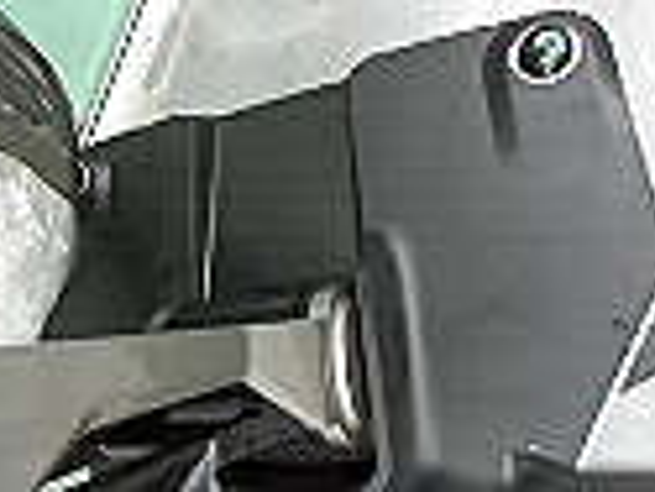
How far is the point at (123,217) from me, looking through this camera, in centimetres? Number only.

55.9

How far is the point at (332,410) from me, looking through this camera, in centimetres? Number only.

33.4

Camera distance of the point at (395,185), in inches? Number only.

17.7

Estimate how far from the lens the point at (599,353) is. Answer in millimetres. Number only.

370

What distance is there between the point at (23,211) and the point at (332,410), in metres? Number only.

0.250

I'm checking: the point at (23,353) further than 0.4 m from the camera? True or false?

False.

